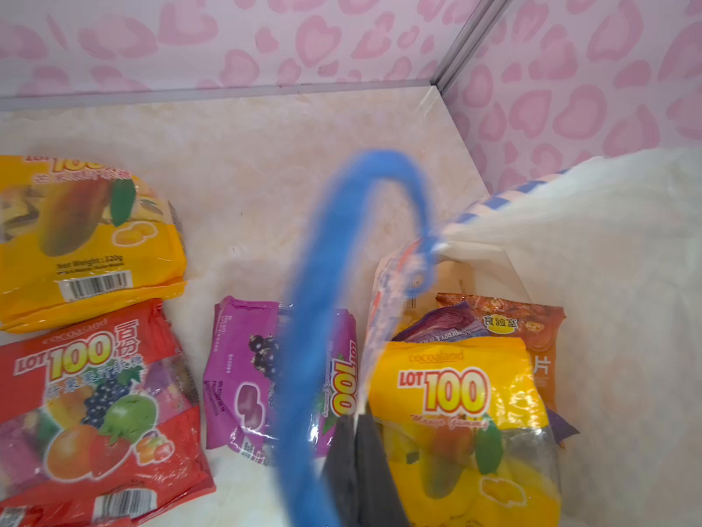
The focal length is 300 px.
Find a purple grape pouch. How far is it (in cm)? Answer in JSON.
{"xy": [239, 376], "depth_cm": 26.7}
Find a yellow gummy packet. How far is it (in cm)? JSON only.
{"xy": [84, 251], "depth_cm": 24.8}
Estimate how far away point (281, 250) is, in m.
0.387
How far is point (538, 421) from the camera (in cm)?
13.7
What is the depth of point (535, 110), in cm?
50.7
